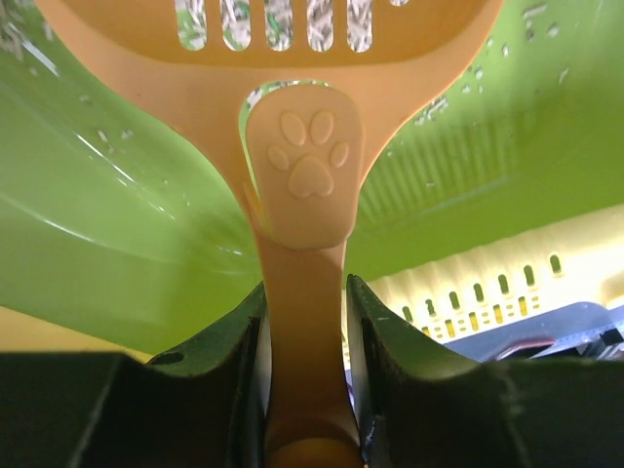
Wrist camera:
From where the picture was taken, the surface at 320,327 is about 0.101m away.
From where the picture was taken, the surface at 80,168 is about 0.172m away.
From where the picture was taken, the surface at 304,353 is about 0.102m away.
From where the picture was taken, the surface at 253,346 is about 0.084m away.
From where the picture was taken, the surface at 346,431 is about 0.103m away.
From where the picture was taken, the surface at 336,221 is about 0.091m away.
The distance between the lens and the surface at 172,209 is 0.212m.
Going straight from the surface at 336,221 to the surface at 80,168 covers 0.141m.
